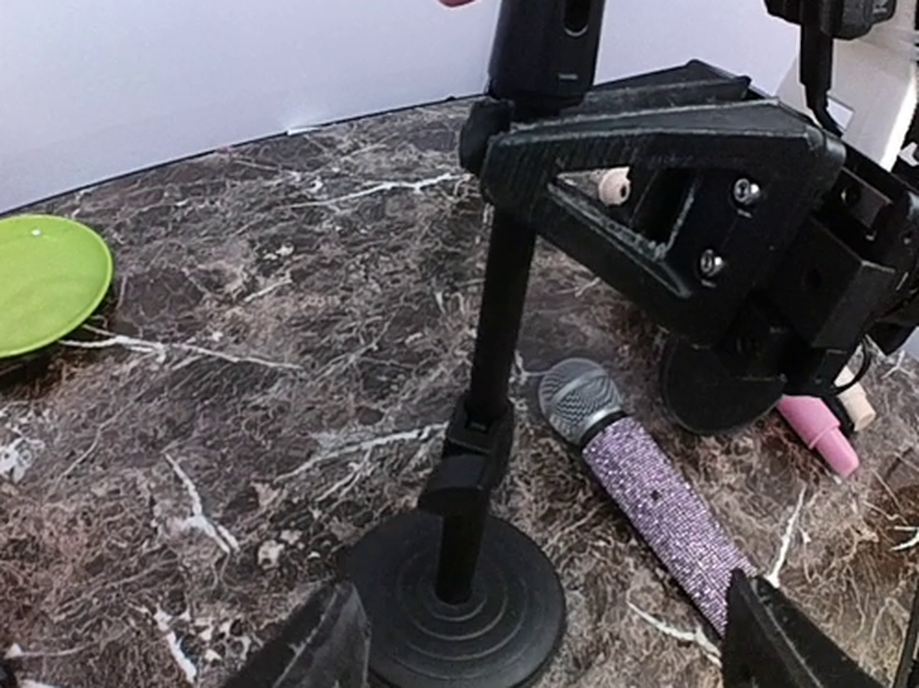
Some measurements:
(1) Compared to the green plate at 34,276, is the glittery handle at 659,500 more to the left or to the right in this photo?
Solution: right
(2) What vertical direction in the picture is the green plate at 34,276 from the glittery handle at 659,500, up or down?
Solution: up
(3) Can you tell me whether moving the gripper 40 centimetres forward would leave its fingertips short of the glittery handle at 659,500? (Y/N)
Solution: N.
